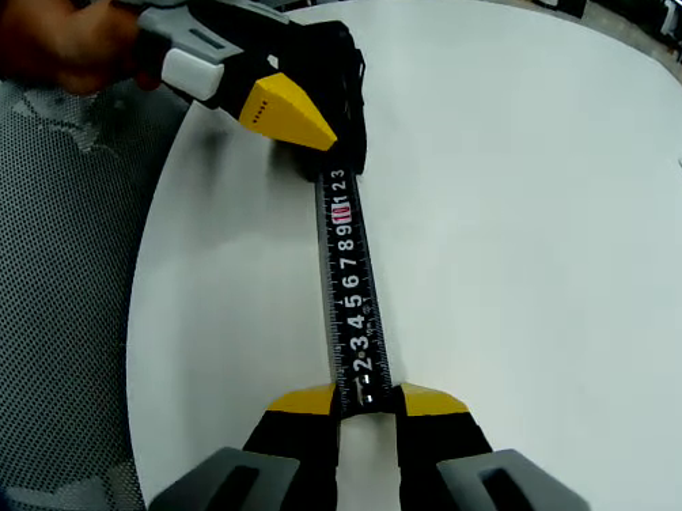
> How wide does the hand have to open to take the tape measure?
0.023 metres
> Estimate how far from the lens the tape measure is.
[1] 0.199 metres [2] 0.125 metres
2
